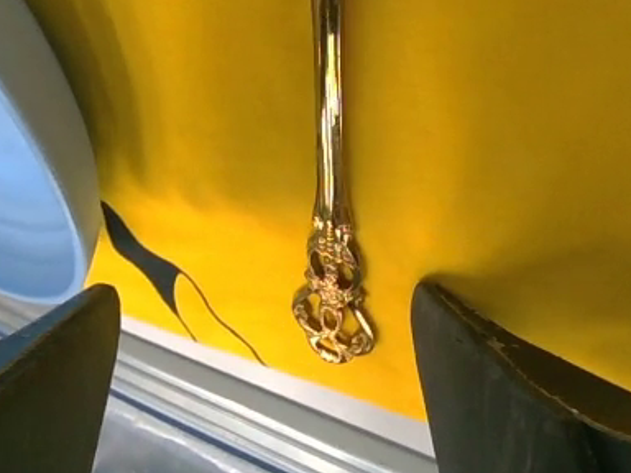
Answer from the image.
The point at x=138, y=20 is how far from the camera? -> It's roughly 4.8 inches from the lens.
please estimate depth for the point at x=260, y=357 -> It's 8.9 inches away.
camera distance: the point at x=382, y=0 less than the point at x=620, y=327? Answer yes or no. -> yes
